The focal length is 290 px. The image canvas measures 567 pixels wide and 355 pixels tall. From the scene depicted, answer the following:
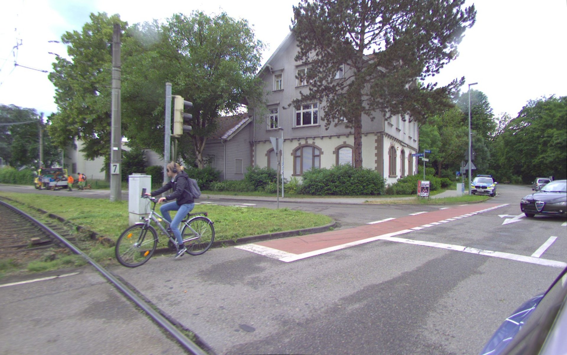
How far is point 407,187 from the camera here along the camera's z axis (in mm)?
22235

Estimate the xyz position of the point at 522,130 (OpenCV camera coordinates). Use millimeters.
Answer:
(64979, -11175, 78314)

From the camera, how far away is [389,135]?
2424 centimetres

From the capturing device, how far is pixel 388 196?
1980 cm

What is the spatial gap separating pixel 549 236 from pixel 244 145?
968 inches

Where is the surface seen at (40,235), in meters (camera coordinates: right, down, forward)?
(-6.71, 1.66, 8.21)

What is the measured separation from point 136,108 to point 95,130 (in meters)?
21.2

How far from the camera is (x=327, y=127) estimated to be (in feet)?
68.6

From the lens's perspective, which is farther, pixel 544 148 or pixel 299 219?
pixel 544 148

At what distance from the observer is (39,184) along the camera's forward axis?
32114 millimetres

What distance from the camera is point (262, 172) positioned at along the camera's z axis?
78.0 ft

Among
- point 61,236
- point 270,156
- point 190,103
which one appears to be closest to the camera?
point 190,103

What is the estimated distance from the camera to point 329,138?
25.1 m

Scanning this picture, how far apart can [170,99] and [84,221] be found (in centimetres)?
532

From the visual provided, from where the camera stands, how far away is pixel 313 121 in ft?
104

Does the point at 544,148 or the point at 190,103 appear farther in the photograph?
the point at 544,148

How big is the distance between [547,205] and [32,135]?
211 feet

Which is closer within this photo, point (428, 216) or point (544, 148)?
point (428, 216)

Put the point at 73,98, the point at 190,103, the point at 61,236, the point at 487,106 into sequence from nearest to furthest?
1. the point at 190,103
2. the point at 61,236
3. the point at 73,98
4. the point at 487,106

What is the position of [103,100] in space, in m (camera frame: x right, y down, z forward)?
(-13.28, -5.32, 22.09)

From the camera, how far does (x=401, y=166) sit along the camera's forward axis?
93.3 ft

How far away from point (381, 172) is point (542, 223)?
13.4m

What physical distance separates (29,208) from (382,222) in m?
15.9
